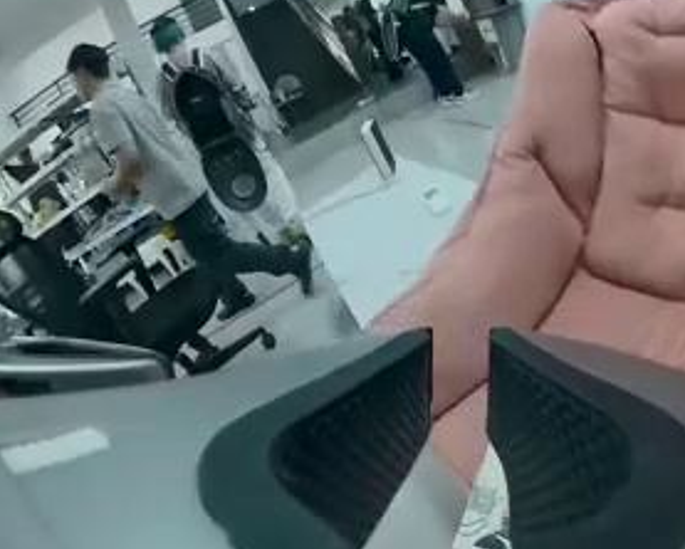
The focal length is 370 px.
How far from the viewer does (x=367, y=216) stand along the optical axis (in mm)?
1256

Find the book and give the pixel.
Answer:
(485, 515)

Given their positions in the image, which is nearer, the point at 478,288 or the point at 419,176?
the point at 478,288

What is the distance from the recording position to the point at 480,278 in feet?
1.700

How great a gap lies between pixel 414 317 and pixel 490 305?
4.30 inches

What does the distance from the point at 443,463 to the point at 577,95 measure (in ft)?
1.965

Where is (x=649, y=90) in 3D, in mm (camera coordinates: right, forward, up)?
(447, 380, 251)

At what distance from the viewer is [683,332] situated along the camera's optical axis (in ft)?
1.291

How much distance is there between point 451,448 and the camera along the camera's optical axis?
0.513m

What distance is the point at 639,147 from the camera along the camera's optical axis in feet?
1.414

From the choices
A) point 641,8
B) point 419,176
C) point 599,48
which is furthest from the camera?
point 419,176

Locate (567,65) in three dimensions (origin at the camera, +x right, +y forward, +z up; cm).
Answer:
(36.0, 46.8, 33.2)

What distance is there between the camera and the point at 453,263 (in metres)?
0.543

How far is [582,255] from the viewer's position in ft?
1.774

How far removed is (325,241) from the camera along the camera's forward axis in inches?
50.30

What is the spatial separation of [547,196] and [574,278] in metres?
0.149

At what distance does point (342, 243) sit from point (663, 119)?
950 millimetres
